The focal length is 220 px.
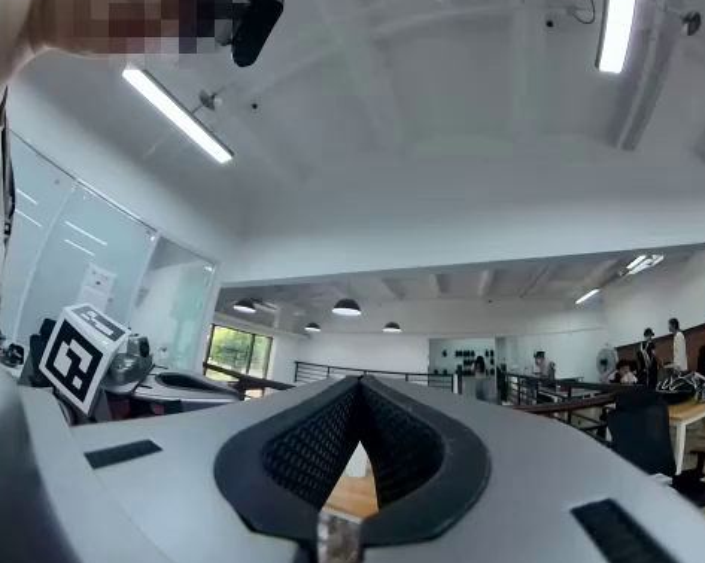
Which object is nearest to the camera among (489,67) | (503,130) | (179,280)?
(489,67)

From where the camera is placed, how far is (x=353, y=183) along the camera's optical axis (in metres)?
2.71

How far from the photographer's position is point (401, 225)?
222.4 centimetres

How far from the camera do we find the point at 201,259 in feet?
9.50

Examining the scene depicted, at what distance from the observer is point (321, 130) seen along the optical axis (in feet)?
7.78

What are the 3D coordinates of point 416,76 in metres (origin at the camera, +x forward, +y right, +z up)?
(1.599, 0.588, 1.954)

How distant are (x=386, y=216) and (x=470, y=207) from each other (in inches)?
34.44

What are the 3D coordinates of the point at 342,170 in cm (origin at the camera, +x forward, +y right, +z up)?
(289.6, -16.0, 153.6)

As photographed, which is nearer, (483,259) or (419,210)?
(483,259)

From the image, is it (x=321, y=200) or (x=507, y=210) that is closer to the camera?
(x=507, y=210)

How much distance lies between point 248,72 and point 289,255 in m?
2.14

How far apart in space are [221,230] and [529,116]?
428.4cm

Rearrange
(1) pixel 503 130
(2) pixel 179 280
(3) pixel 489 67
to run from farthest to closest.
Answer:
(2) pixel 179 280 → (1) pixel 503 130 → (3) pixel 489 67

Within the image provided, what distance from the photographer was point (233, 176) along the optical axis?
10.418ft

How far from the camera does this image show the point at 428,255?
2.00 meters

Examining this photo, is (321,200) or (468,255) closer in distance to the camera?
(468,255)

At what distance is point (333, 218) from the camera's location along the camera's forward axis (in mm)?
2657

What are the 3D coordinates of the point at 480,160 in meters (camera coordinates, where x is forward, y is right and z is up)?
(2.078, 1.434, 1.355)

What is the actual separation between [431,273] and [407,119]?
1728 millimetres

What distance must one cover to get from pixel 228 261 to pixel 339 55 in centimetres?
298.6

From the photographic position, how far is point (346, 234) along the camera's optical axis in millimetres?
2483

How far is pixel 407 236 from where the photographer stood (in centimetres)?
215.2

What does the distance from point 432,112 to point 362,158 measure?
3.590 ft
